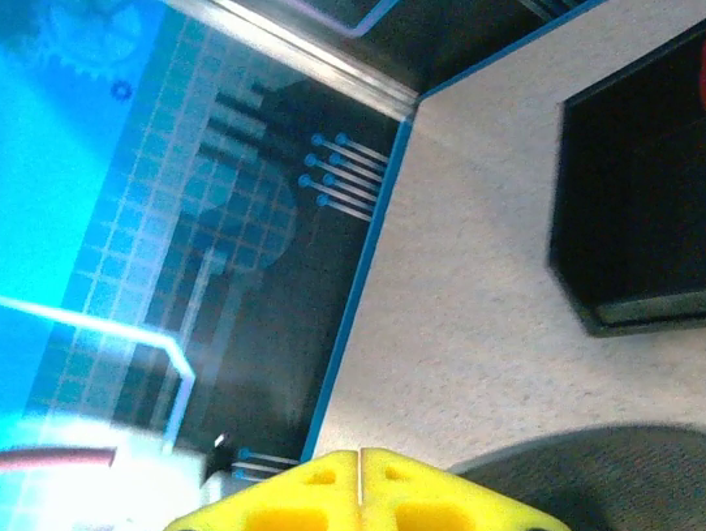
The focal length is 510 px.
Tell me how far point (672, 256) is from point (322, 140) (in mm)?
602

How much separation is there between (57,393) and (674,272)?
0.739 m

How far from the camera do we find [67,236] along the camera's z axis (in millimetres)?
700

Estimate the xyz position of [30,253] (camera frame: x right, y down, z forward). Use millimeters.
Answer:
(-435, -16, 682)

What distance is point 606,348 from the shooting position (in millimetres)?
388

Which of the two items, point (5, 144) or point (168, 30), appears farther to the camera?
point (168, 30)

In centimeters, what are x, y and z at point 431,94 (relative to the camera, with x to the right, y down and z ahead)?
(12.9, -27.9, 84.6)

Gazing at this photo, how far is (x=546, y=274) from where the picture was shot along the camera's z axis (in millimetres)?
471

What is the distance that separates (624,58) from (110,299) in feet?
2.258

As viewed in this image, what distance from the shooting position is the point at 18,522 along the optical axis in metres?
0.674

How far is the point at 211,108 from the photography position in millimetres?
782

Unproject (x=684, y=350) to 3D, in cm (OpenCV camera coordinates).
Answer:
(22.1, 5.6, 33.5)

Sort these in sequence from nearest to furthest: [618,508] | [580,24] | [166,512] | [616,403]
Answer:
[618,508] → [616,403] → [580,24] → [166,512]

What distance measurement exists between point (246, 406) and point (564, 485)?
0.702 meters

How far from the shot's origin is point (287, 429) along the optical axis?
82.7 centimetres

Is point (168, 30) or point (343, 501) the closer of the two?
point (343, 501)

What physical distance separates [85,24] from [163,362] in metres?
0.488

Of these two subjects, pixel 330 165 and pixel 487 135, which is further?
pixel 330 165

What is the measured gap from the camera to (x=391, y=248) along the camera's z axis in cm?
77.3

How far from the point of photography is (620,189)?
405 mm

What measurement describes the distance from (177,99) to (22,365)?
0.432 m

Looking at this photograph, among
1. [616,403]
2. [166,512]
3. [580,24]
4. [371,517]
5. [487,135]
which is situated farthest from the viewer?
[166,512]

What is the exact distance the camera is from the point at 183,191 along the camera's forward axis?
76.3 cm
